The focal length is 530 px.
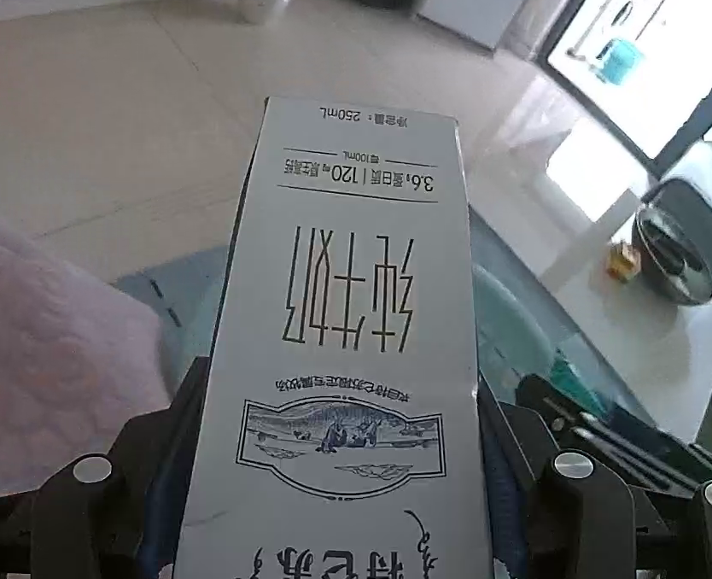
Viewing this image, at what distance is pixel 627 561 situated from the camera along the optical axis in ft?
0.200

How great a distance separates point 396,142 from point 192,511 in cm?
10.1

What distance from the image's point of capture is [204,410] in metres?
0.097

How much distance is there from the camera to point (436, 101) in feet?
6.230

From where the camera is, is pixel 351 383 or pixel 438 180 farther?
pixel 438 180

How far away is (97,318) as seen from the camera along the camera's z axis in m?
0.170

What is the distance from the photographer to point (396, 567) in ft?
0.272

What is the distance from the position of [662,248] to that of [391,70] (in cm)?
127.6

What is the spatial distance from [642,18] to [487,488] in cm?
411.0

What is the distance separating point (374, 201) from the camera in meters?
0.125

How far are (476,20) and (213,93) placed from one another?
1547 mm

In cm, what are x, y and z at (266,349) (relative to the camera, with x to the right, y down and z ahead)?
(-1.8, 1.2, 10.6)

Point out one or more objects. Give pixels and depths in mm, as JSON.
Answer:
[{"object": "pink tablecloth", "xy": [37, 355], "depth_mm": 144}, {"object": "white milk carton", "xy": [349, 287], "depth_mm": 114}]

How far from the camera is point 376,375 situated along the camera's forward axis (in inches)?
4.13

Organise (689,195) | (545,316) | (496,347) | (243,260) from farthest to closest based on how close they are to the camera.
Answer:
(689,195), (545,316), (496,347), (243,260)

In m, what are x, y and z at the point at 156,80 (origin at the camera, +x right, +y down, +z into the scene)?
(-0.569, -0.587, 1.335)

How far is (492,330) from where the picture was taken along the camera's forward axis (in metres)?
0.390

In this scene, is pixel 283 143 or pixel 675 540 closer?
pixel 675 540
